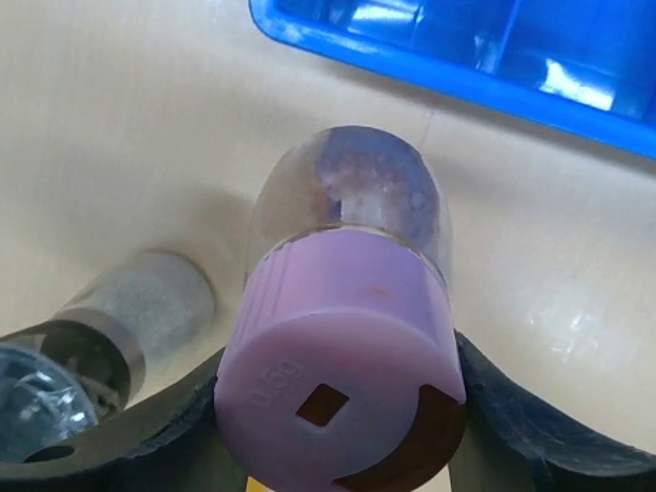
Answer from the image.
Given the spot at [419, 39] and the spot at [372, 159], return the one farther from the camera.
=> I'd go with the spot at [419, 39].
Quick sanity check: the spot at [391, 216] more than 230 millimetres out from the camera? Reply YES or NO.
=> NO.
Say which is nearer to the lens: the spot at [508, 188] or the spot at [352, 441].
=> The spot at [352, 441], I think.
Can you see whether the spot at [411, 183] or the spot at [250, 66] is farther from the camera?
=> The spot at [250, 66].
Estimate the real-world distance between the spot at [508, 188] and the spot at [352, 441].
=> Straight line: 210 millimetres.
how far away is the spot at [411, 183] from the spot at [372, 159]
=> roughly 15 millimetres
